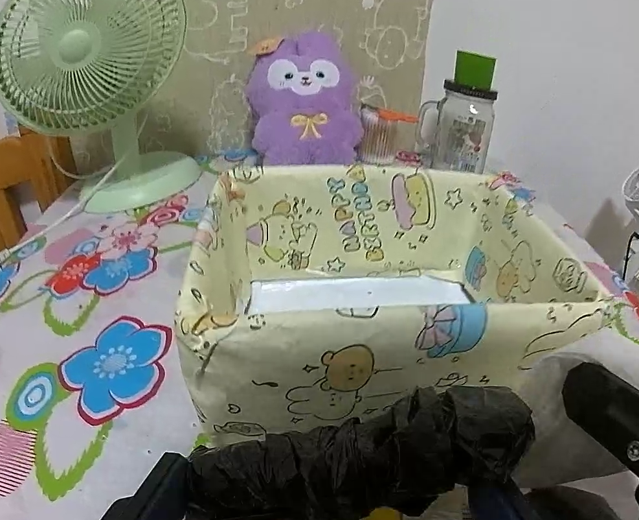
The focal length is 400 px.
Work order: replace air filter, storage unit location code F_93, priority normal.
Operator: How far back is the spot at pixel <25, 401> relative to the spot at pixel <281, 497>, as seen by the camera, in centimeters?
Robot: roughly 11.8 cm
Operator: Find which of the spot at pixel <543, 42> and the spot at pixel <493, 310> lies farther from the camera.
Robot: the spot at pixel <543, 42>
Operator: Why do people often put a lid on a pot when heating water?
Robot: It traps heat so the water boils sooner.
Operator: How distant is the box @ <388, 351> from the spot at pixel <543, 42>, in centimeters?
Robot: roughly 68.0 cm
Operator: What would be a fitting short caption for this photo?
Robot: Cartoon-patterned box on a floral tablecloth
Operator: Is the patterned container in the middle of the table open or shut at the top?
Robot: Open
Operator: Is the black plastic roll @ <362, 461> nearer to the point the photo was taken from than the box @ <388, 351>? (yes/no)
Robot: yes
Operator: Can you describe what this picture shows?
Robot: A pale yellow box with cartoon prints sits on a flowery tablecloth, with a green fan, a purple plush toy and a glass jar behind it and a black-wrapped gripper in front.
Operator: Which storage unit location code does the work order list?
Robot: F_93
